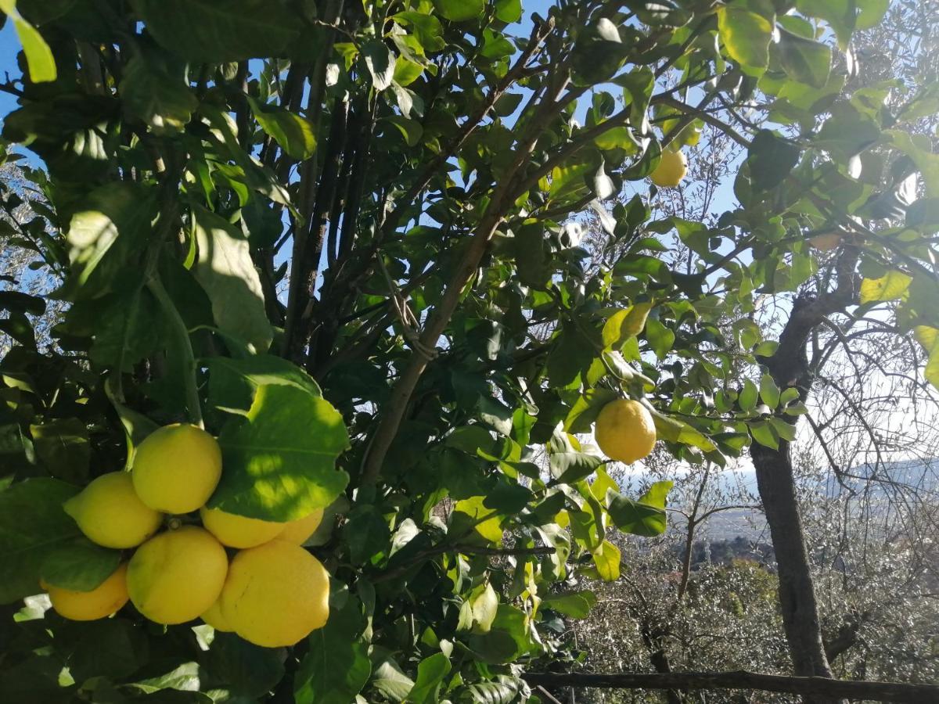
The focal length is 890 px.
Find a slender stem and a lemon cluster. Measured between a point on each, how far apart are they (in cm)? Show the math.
Slender stem: at (186, 348), depth: about 58.5 cm
Lemon cluster: at (194, 551), depth: about 55.1 cm
Gap in the image plane: about 12.6 cm
Depth gap = 58.5 - 55.1 = 3.4 cm
Straight-line distance = sqrt(gap in the image plane^2 + depth gap^2) = sqrt(12.6^2 + 3.4^2) = 13.1 cm
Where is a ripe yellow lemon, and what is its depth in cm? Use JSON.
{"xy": [275, 594], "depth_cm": 56.8}
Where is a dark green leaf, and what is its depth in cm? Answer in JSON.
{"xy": [282, 456], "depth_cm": 52.2}
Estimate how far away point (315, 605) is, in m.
0.601
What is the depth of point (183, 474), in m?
0.522
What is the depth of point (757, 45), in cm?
65.9
